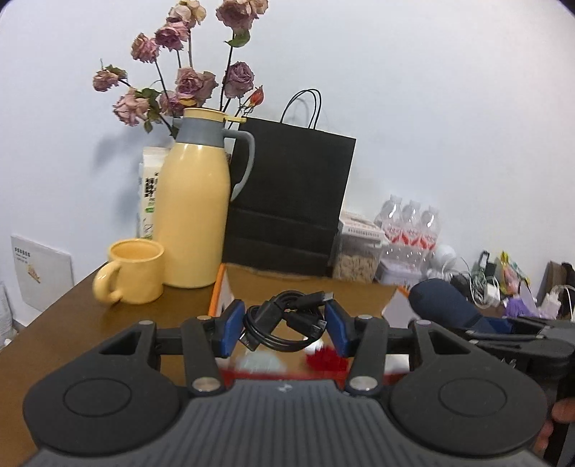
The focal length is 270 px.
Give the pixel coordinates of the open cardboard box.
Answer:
[230,283]

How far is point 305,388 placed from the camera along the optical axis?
0.191 ft

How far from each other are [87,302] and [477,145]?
40.01 inches

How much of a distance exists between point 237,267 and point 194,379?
14.27 inches

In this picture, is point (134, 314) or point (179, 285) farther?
point (179, 285)

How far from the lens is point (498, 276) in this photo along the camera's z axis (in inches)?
27.40

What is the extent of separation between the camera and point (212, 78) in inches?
16.17

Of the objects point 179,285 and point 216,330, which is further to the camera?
point 179,285

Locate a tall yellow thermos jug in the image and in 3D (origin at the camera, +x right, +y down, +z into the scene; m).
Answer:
(194,215), at (-0.149, -0.040, 0.419)

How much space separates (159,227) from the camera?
1.385 feet

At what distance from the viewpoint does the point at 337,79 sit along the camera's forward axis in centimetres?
58.4

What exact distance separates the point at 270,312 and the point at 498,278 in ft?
3.02

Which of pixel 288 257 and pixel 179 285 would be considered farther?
pixel 288 257

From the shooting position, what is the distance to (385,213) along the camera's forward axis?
0.67m

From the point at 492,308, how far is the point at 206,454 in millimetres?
855

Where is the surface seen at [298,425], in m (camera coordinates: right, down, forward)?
(0.003, 0.038, 0.045)

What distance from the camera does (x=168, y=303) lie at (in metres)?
0.39

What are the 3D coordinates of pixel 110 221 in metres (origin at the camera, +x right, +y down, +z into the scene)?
(-0.523, -0.053, 0.677)

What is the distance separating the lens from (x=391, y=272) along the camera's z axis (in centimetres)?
58.8

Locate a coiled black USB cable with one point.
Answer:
(286, 323)
